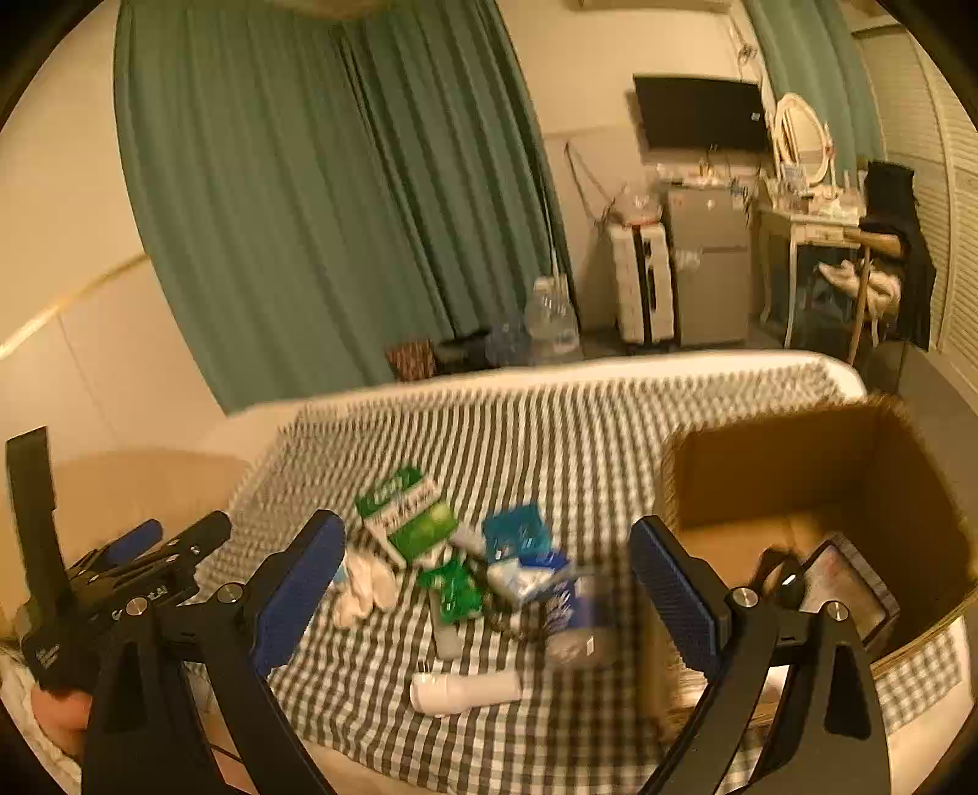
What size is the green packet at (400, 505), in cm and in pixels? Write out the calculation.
Physical span ≈ 9.9 cm
Edges: (383, 480), (430, 549)
Span in pixels = √((430 - 383)² + (549 - 480)²) = 83 px
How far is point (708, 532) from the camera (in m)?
0.340
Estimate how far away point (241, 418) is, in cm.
89.8
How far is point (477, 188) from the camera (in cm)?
190.3
